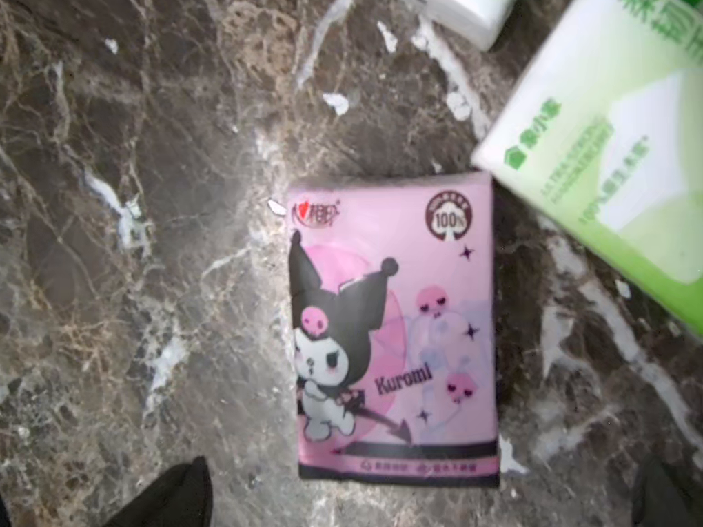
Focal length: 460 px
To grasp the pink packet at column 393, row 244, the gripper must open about 0.050 meters.
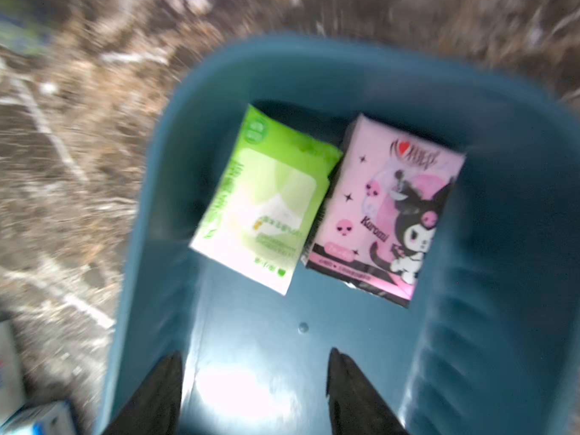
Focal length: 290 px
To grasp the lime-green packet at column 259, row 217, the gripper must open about 0.048 meters.
